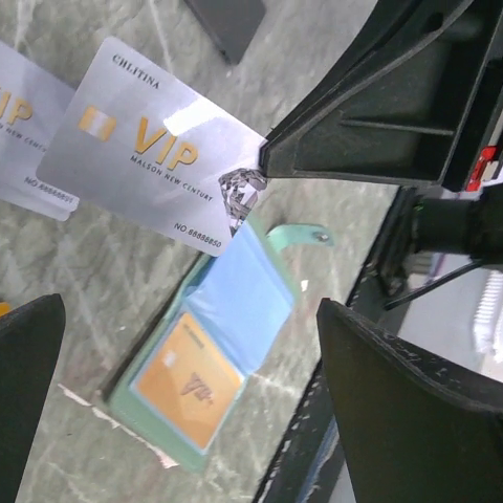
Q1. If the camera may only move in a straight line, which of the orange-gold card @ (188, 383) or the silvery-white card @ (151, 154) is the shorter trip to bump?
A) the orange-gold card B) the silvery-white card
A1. B

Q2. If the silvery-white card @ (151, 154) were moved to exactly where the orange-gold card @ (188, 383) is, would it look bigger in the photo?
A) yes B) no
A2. B

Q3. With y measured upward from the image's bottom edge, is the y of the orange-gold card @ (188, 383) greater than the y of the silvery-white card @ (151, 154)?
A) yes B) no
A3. B

